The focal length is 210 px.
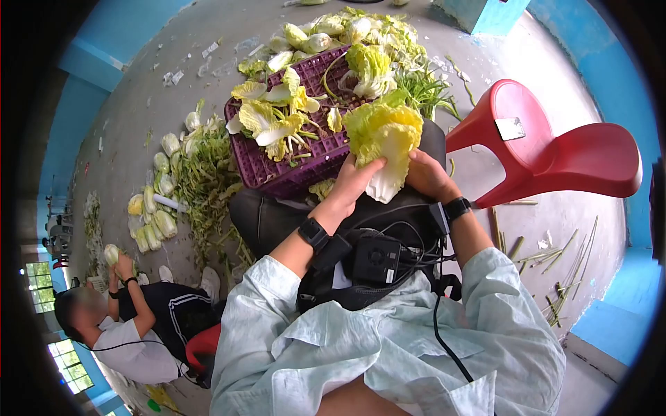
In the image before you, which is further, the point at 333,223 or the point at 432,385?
the point at 333,223

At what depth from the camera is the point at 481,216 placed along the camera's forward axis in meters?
0.930

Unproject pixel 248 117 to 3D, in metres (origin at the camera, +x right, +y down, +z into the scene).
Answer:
(-0.305, -0.310, 0.603)

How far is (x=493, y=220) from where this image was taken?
2.936 ft

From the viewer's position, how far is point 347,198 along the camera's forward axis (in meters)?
0.383

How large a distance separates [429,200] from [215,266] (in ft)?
3.844

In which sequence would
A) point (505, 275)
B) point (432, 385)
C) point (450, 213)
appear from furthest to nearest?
1. point (450, 213)
2. point (505, 275)
3. point (432, 385)

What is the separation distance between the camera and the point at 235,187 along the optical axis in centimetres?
99.7

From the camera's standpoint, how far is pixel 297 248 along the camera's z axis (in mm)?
355

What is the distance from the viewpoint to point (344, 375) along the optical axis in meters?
0.172

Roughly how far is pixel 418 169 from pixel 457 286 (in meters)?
0.284

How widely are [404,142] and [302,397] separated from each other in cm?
41.4

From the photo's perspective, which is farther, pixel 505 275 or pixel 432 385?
pixel 505 275

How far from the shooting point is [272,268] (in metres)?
0.334

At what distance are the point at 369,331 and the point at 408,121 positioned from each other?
34.7 cm

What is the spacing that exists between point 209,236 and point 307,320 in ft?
3.548

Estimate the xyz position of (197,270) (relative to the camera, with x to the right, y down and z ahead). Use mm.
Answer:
(-900, 368, 1075)

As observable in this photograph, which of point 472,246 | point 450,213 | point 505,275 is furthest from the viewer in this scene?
point 450,213

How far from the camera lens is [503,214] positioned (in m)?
0.889

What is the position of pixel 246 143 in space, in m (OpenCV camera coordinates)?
(-0.325, -0.234, 0.658)

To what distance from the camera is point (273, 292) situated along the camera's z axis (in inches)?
12.81

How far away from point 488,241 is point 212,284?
1.263 meters
